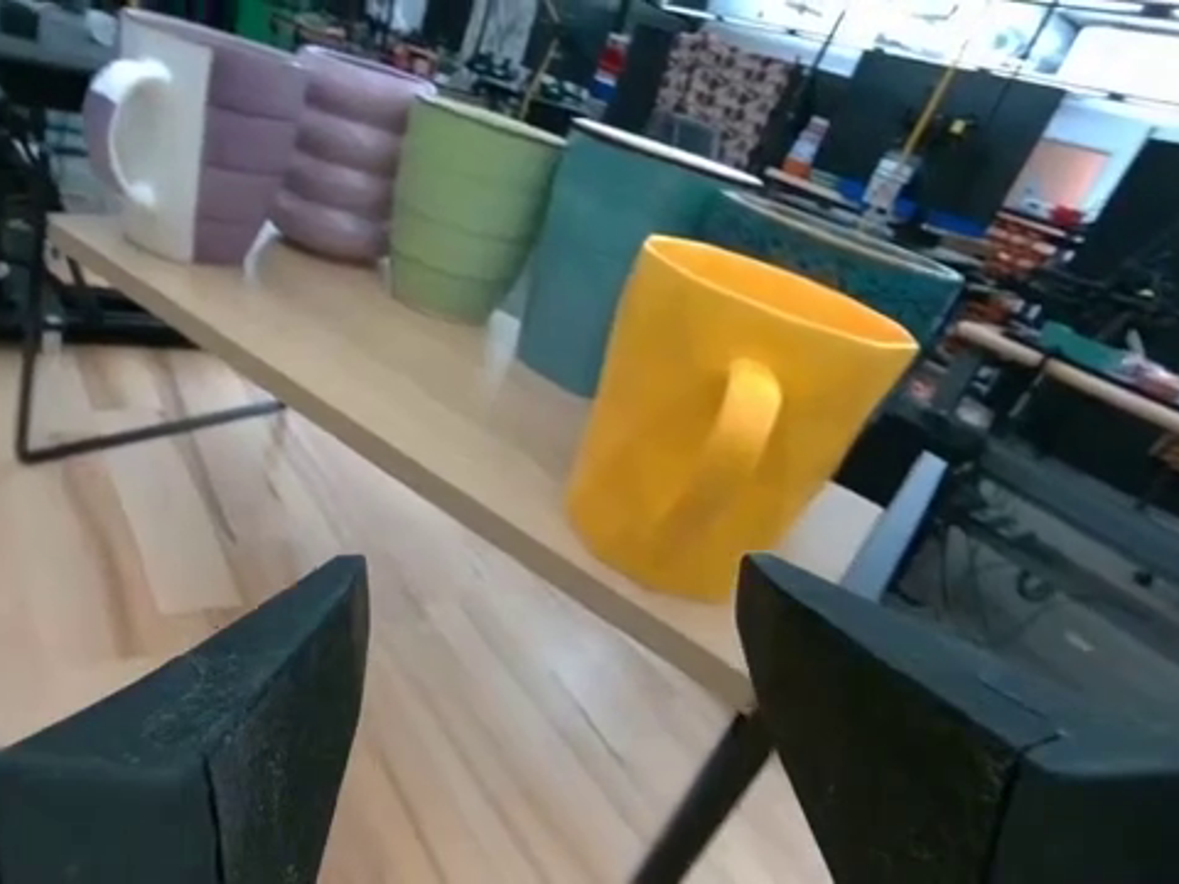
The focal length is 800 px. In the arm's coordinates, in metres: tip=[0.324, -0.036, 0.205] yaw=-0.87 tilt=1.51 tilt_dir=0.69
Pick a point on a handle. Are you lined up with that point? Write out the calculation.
Handle: at (752, 394)
Where the gripper would land if lowered straight down: below the picture
Error right in the picture: about 0.057 m
Error up in the picture: about 0.101 m
Picture right, in the arm's axes = (cos(yaw), sin(yaw)) = (cos(-0.87), sin(-0.87)) = (0.645, -0.764)
Picture up, in the arm's axes = (-sin(yaw), cos(yaw)) = (0.764, 0.645)
Move = error right * picture right + error up * picture up = 0.057 * (0.645, -0.764) + 0.101 * (0.764, 0.645) = (0.114, 0.022) m
Target = tip + move = (0.324, -0.036) + (0.114, 0.022) = (0.438, -0.014) m
Length of the move = sqrt(0.114^2 + 0.022^2) = 0.116 m
Lined up (within 0.02 m)? 0.116 >= 0.02, so no
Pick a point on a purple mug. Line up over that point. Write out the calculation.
Purple mug: at (195, 96)
Where the gripper would land if lowered straight down: below the picture
Error right in the picture: about -0.152 m
Error up in the picture: about 0.284 m
Picture right, in the arm's axes = (cos(yaw), sin(yaw)) = (cos(-0.87), sin(-0.87)) = (0.645, -0.764)
Picture up, in the arm's axes = (-sin(yaw), cos(yaw)) = (0.764, 0.645)
Move = error right * picture right + error up * picture up = -0.152 * (0.645, -0.764) + 0.284 * (0.764, 0.645) = (0.119, 0.299) m
Target = tip + move = (0.324, -0.036) + (0.119, 0.299) = (0.443, 0.263) m
Length of the move = sqrt(0.119^2 + 0.299^2) = 0.322 m
Already lined up (within 0.02 m)? 0.322 >= 0.02, so no
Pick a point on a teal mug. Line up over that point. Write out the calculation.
Teal mug: at (637, 187)
Where the gripper would land if lowered straight down: below the picture
Error right in the picture: about 0.045 m
Error up in the picture: about 0.268 m
Picture right, in the arm's axes = (cos(yaw), sin(yaw)) = (cos(-0.87), sin(-0.87)) = (0.645, -0.764)
Picture up, in the arm's axes = (-sin(yaw), cos(yaw)) = (0.764, 0.645)
Move = error right * picture right + error up * picture up = 0.045 * (0.645, -0.764) + 0.268 * (0.764, 0.645) = (0.234, 0.138) m
Target = tip + move = (0.324, -0.036) + (0.234, 0.138) = (0.558, 0.102) m
Length of the move = sqrt(0.234^2 + 0.138^2) = 0.272 m
Already lined up (within 0.02 m)? 0.272 >= 0.02, so no
